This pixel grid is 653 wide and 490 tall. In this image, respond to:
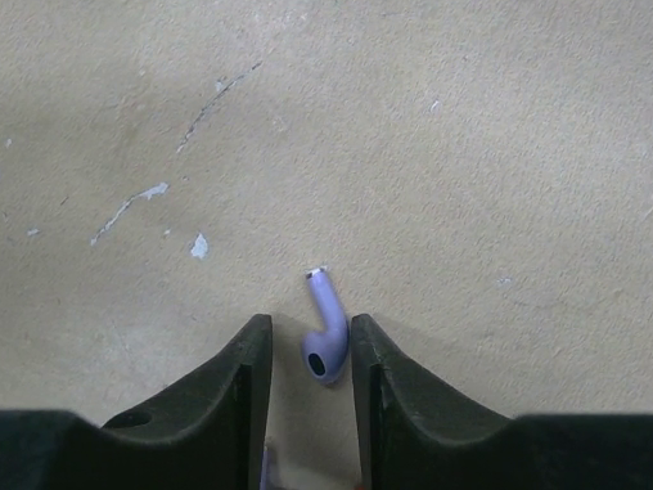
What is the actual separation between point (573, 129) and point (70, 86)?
0.495ft

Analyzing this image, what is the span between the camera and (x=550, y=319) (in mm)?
150

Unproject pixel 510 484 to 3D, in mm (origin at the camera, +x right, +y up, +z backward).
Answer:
(15, -19, -39)

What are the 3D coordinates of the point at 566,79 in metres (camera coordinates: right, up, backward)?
(0.069, 0.048, -0.149)

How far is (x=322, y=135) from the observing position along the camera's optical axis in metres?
0.152

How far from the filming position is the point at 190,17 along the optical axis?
152 mm

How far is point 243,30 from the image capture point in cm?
15.2

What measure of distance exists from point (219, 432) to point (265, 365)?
0.053m

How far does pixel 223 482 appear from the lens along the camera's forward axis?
0.232ft

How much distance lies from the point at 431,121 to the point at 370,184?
0.083 feet

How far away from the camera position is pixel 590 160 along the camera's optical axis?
14.9 centimetres

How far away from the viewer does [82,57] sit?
15.4 cm

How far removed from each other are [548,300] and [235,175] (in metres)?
0.100

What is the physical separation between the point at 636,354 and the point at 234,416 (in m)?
0.127

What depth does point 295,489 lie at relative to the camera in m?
0.154

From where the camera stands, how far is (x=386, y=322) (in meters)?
0.152

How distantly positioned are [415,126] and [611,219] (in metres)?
0.063

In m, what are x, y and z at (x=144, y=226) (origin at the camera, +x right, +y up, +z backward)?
(-0.056, 0.005, -0.154)
